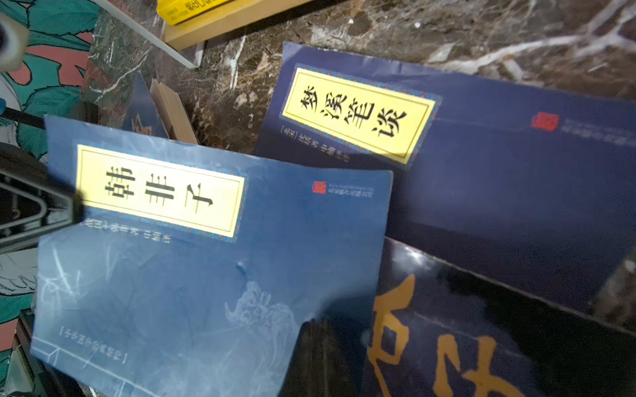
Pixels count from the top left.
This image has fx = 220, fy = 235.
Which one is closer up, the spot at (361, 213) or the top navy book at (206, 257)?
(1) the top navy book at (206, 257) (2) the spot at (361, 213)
2
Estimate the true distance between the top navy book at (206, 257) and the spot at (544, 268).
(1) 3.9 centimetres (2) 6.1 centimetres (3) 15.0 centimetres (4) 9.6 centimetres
3
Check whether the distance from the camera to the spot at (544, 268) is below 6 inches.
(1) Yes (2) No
1
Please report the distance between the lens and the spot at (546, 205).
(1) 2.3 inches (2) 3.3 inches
2
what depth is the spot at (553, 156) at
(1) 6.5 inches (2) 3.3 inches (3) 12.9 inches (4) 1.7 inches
2
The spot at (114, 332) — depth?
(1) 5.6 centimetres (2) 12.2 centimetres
2
